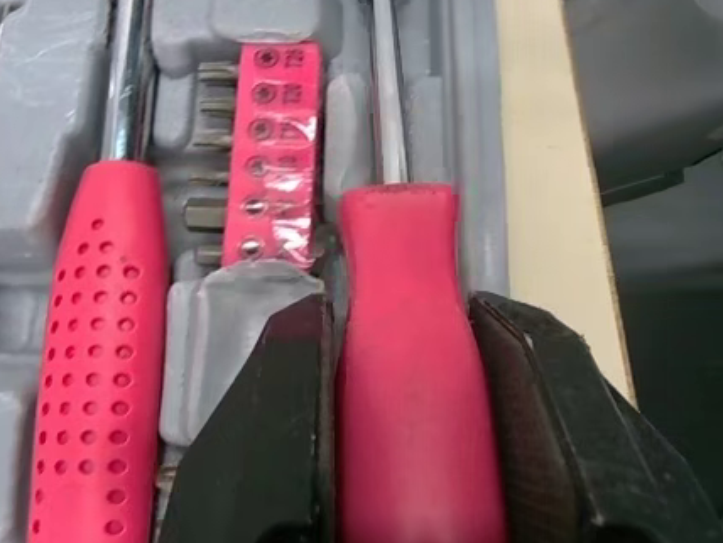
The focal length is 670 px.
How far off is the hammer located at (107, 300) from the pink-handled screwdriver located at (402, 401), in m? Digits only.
0.061
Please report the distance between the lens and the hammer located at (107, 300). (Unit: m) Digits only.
0.112
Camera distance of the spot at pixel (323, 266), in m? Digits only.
0.120
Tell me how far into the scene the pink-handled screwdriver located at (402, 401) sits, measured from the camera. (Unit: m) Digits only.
0.075
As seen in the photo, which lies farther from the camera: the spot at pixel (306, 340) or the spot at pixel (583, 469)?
spot at pixel (306, 340)
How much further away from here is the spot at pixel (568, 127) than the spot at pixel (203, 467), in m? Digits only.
0.083
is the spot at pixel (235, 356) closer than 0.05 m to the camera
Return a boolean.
False
